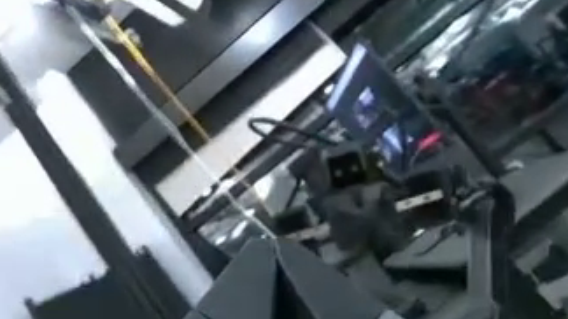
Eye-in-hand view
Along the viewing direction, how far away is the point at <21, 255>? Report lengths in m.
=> I'd say 3.530 m.
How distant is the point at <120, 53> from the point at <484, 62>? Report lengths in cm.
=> My estimate is 254.2 cm.
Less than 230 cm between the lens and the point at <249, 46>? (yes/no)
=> No
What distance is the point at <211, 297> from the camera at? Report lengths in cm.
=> That's 7.9 cm.
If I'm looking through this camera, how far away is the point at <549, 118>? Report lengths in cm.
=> The camera is 380.7 cm from the point at <549, 118>.
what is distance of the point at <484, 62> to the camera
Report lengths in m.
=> The point at <484, 62> sits about 3.937 m away.
